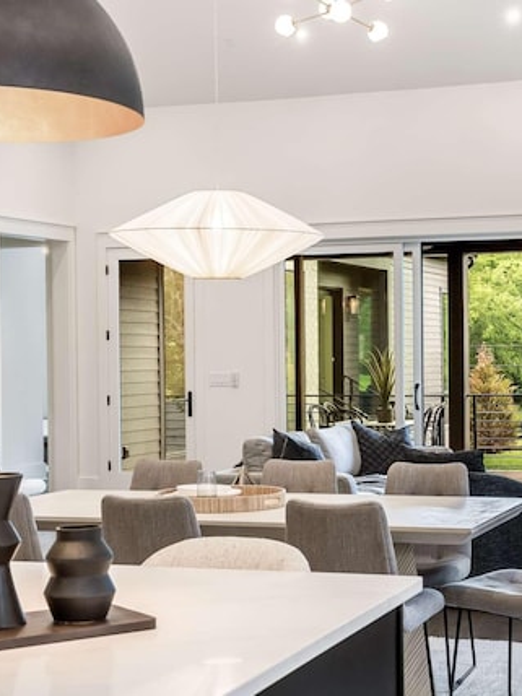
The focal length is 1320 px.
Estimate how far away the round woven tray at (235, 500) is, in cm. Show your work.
Edges: (190, 501), (285, 495)
Actual span ≈ 36.0 cm
Span in pixels = √((285 − 190)² + (501 − 495)²) = 95 px
Distance from the camera = focal length × actual span ÷ span in pixels = 1320 × 36.0 ÷ 95 = 500.2 cm
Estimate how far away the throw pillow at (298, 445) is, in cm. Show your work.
Edges: (271, 448), (324, 455)
Actual span ≈ 30.9 cm
Span in pixels = √((324 − 271)² + (455 − 448)²) = 53 px
Distance from the camera = focal length × actual span ÷ span in pixels = 1320 × 30.9 ÷ 53 = 769.6 cm
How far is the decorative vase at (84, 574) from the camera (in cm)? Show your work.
Edges: (79, 525), (79, 623)
Actual span ≈ 16.3 cm
Span in pixels = 623 − 525 = 98 px
Distance from the camera = focal length × actual span ÷ span in pixels = 1320 × 16.3 ÷ 98 = 219.6 cm
